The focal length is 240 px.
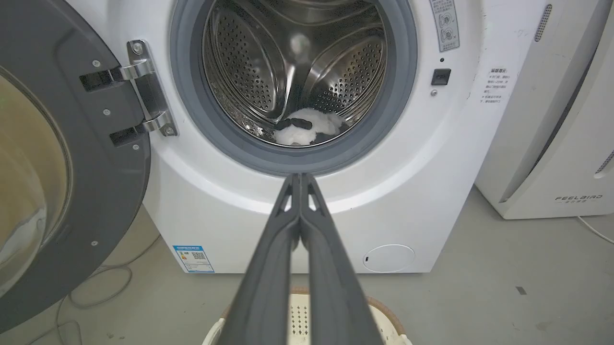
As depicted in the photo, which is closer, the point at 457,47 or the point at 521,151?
the point at 457,47

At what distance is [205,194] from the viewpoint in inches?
17.11

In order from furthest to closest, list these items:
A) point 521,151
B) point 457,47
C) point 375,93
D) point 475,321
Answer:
point 521,151
point 475,321
point 375,93
point 457,47

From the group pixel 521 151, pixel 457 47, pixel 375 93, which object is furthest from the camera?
pixel 521 151

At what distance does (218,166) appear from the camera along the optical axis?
425 millimetres

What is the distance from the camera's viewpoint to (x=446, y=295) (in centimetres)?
54.5

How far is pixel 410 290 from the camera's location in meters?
0.562

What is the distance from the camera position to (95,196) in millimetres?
315

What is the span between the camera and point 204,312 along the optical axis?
0.546 m

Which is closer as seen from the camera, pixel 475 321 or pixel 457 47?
pixel 457 47

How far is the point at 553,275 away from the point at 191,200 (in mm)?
886

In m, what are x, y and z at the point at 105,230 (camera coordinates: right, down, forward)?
(-0.295, 0.095, 0.341)

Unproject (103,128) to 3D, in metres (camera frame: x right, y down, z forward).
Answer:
(-0.257, -0.049, 0.294)

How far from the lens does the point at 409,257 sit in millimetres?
528

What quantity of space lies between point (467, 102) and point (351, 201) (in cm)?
24.3

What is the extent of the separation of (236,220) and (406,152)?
0.344 meters

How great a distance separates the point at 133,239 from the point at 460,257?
3.187 ft

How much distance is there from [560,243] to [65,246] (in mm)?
1118

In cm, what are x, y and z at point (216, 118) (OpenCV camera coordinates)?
(-15.1, -8.2, 40.3)

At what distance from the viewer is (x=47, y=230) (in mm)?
281

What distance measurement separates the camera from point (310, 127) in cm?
52.5

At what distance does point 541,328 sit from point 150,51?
2.945ft

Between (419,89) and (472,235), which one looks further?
(472,235)
